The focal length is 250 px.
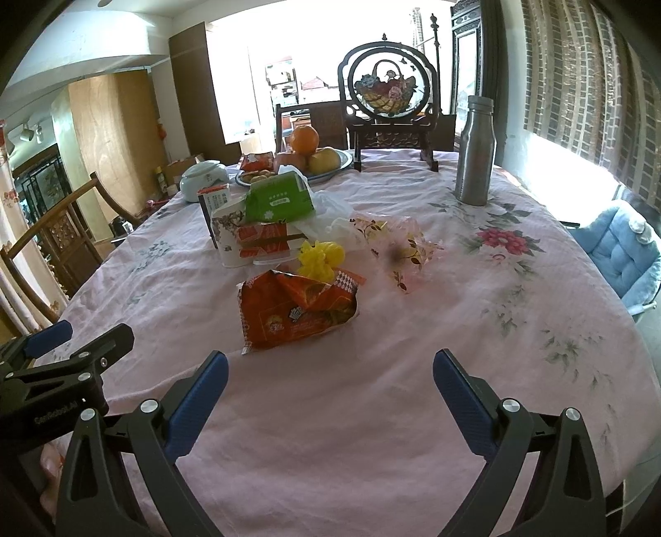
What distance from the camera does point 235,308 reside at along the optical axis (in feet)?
0.888

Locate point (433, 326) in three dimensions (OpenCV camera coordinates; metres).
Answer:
(0.096, 0.042, 0.226)

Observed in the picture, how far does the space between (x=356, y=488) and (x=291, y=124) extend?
421.5 centimetres

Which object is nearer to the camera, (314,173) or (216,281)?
(216,281)

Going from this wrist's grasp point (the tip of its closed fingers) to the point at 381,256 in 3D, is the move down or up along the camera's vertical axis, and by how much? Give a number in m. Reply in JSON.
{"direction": "up", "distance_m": 0.062}

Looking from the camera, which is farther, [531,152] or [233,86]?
[233,86]

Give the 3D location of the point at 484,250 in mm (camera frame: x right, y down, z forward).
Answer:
(213, -44, 306)

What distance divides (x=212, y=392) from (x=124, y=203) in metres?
2.314

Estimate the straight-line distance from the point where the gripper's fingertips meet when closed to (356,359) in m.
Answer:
0.088

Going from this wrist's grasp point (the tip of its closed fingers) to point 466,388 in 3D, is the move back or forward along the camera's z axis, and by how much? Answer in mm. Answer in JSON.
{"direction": "back", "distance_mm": 52}

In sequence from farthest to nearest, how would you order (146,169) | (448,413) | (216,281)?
(146,169) → (216,281) → (448,413)

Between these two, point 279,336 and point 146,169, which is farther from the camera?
point 146,169

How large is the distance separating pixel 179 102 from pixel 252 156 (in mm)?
2120

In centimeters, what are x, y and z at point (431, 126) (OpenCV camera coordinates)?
(26.5, -41.2, 54.6)

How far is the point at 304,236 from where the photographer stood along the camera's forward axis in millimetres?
318

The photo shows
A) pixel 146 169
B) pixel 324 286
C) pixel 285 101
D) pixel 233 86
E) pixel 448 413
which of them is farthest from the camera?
pixel 285 101

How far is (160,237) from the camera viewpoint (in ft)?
1.443

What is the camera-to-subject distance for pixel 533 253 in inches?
11.31

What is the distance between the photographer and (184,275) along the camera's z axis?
12.96 inches

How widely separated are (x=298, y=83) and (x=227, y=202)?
5.023 meters

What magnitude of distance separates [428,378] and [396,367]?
0.029 meters

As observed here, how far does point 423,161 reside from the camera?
62.5cm

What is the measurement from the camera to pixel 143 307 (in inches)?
11.23

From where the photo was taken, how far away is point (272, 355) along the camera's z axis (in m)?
0.219

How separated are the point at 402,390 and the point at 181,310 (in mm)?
262

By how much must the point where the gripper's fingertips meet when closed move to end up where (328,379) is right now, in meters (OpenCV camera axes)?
(-0.004, 0.044, 0.068)

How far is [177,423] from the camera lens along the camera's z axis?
61 millimetres
